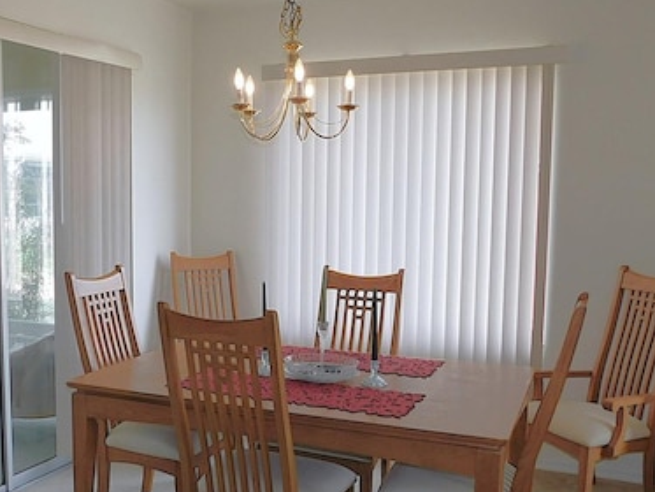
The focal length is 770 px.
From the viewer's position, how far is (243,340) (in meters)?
2.25

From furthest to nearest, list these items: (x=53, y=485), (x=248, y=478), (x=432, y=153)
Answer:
(x=432, y=153)
(x=53, y=485)
(x=248, y=478)

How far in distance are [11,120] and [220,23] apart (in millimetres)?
1663

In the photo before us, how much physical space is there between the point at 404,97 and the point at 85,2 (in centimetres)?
178

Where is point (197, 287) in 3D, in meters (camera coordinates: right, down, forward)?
(-0.75, 0.24, 4.38)

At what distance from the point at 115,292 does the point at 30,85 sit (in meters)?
1.09

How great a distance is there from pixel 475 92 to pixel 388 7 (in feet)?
2.25

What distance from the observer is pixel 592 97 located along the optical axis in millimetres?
4049

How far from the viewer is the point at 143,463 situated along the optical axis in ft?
9.50

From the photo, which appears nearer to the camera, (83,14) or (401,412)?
(401,412)

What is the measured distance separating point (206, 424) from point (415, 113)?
246 cm

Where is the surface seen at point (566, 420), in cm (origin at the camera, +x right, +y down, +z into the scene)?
(104, 77, 345)

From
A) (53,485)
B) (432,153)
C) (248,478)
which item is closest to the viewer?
(248,478)

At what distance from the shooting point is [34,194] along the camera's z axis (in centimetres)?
364

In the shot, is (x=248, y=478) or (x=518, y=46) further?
(x=518, y=46)

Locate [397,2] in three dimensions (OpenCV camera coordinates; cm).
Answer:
(38, -134, 433)

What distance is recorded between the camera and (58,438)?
12.7 feet

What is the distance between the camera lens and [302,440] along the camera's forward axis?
8.09 ft

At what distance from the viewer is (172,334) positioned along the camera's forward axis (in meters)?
2.36

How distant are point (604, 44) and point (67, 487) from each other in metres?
3.45

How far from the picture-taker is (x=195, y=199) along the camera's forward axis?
190 inches

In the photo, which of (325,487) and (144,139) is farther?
(144,139)

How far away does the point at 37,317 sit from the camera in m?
3.70
